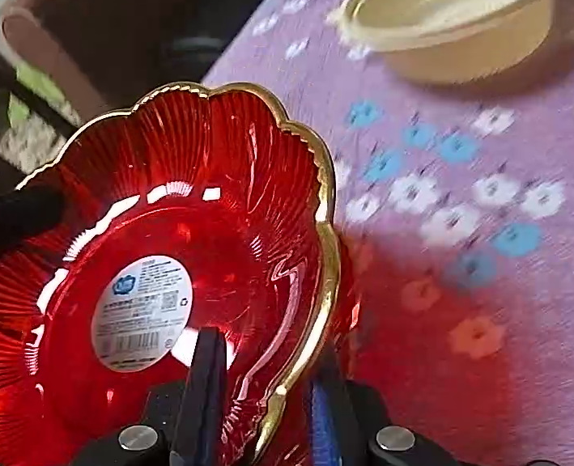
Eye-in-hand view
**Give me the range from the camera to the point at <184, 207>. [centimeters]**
19.2 cm

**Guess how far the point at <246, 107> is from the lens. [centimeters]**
16.6 cm

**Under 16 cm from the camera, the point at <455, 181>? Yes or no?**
no

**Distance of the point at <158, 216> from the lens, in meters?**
0.195 m

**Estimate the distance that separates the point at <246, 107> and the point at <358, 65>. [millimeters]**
193 mm

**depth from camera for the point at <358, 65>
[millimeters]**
333 mm

